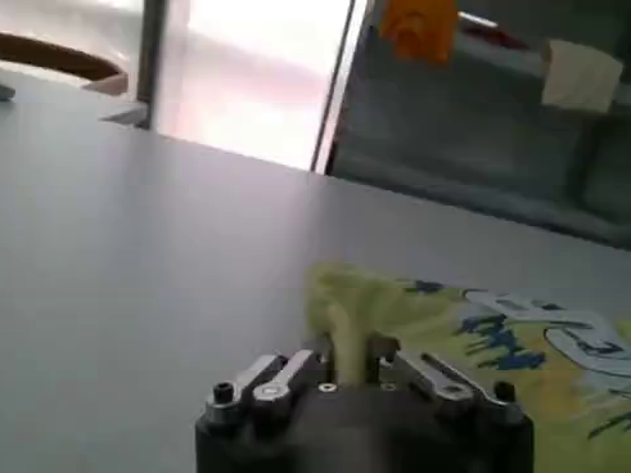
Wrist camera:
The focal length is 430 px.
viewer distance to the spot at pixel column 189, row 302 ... 24cm
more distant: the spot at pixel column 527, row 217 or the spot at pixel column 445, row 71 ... the spot at pixel column 445, row 71
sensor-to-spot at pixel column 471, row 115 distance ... 146cm
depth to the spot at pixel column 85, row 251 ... 26cm
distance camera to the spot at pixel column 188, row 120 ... 169cm
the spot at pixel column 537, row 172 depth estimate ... 154cm
